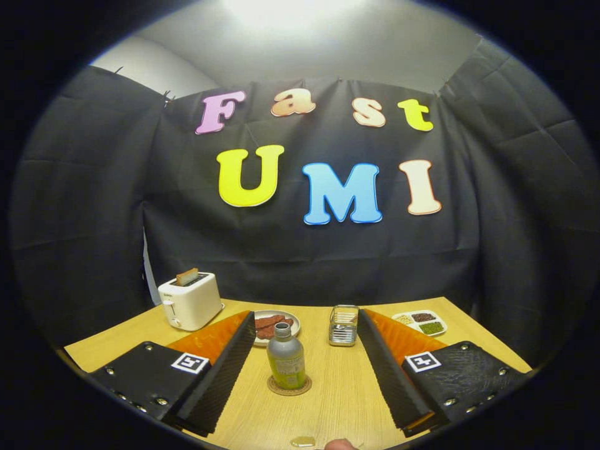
(1) If I'm looking through this camera, how far away is the bottle near (x=285, y=362)? No need to be exact.
Solution: ~10in
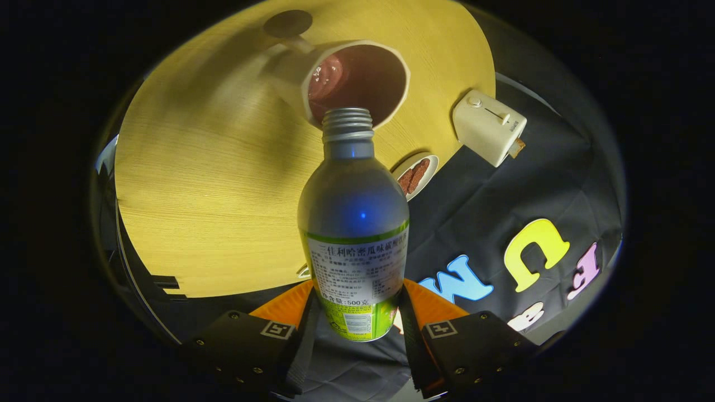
(2) If I'm looking through this camera, how far away is the bottle near (x=353, y=223)? No need to be exact.
Solution: ~3in
